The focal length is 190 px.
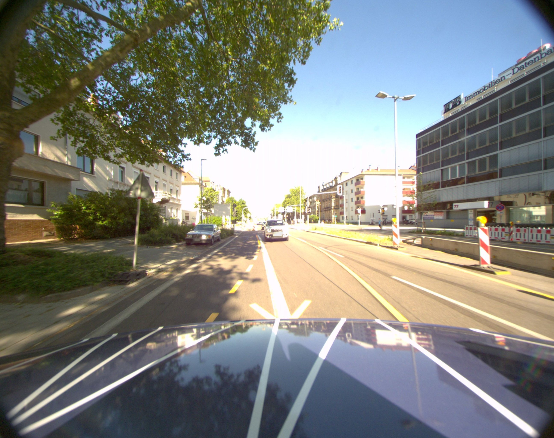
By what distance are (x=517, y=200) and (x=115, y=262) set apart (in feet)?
117

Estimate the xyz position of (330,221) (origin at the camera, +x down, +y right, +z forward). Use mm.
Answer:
(127, 18822, 69460)

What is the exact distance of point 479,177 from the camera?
25.5 meters

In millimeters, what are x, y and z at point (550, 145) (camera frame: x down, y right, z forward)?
(-7438, 26972, 19234)

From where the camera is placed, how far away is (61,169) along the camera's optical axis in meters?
13.8

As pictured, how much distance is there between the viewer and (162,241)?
12.3 m

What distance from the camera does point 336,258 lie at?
8166 millimetres

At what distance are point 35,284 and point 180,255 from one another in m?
5.69

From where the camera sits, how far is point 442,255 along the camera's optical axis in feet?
26.5

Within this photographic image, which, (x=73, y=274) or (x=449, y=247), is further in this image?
(x=449, y=247)

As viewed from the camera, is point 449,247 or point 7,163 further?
point 449,247

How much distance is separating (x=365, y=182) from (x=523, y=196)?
34474 mm

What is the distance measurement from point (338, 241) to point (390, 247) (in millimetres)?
3948

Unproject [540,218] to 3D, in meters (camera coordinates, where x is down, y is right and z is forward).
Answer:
(-0.26, 27.99, 20.76)

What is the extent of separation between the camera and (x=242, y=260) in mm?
8390

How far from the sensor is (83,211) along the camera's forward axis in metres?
12.9

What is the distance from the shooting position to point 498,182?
76.5ft

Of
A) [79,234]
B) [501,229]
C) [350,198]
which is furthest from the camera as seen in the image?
[350,198]

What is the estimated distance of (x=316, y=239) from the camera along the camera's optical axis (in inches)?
618

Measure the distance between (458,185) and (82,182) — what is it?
4414cm

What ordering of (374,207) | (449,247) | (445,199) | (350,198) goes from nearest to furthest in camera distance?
(449,247)
(445,199)
(374,207)
(350,198)

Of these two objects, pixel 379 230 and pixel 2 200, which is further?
pixel 379 230

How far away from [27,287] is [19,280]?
0.23m
